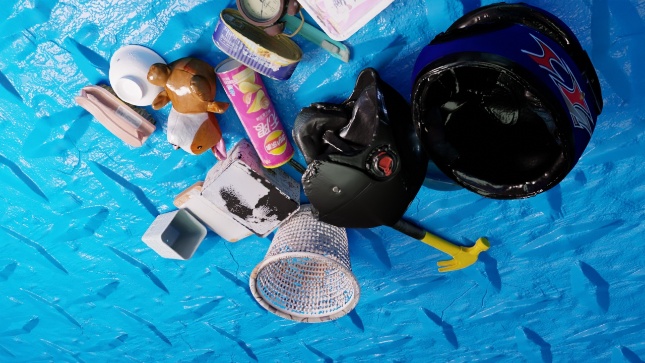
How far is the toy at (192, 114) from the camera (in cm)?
84.8
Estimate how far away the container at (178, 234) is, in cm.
106.6
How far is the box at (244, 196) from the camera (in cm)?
100.4
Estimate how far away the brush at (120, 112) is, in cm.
88.8
